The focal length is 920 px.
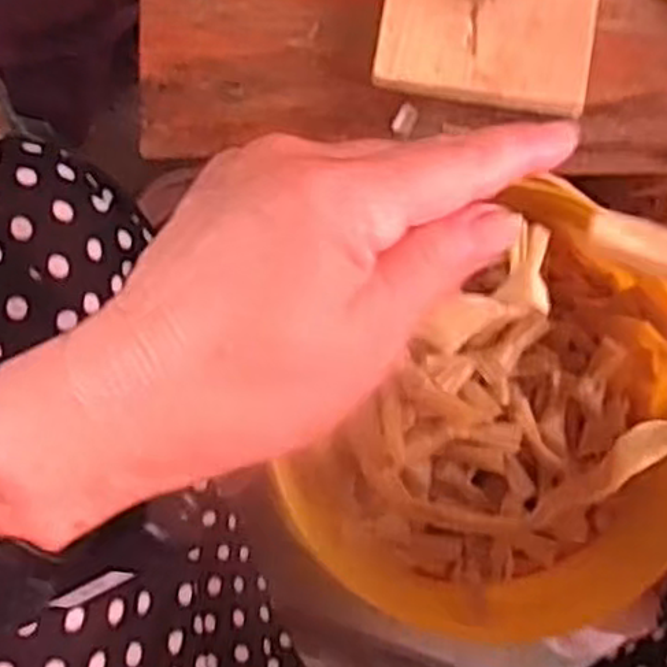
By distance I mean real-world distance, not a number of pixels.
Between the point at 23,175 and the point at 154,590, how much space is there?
0.547 ft

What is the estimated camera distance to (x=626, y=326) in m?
0.577

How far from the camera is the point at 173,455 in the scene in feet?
0.745

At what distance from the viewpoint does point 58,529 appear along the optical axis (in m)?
0.231

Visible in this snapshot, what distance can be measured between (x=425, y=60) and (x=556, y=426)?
12.11 inches

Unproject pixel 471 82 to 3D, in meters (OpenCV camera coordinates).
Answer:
(0.049, -0.090, 0.323)

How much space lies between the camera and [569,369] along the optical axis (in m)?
0.580

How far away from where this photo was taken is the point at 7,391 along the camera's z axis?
23.1 cm

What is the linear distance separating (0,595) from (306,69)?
204 millimetres

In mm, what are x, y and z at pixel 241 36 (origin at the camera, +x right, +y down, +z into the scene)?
(-35, -113, 336)

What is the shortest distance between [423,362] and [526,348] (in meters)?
0.065

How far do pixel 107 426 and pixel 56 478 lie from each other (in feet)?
0.055

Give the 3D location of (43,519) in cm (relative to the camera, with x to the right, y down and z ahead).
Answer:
(-7.0, 4.3, 22.7)

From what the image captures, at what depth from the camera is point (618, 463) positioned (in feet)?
1.479

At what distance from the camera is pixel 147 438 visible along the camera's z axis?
22.4 cm

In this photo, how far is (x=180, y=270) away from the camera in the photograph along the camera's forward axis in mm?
232

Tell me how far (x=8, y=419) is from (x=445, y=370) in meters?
0.358

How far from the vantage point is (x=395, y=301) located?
0.783 feet
